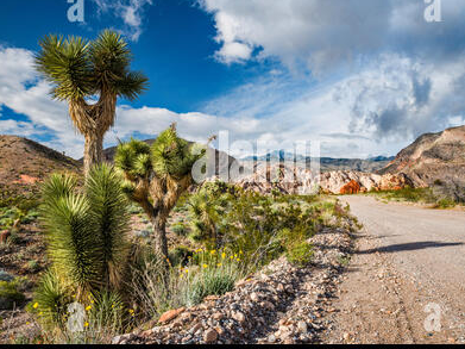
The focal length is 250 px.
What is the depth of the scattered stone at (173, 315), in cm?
337.1
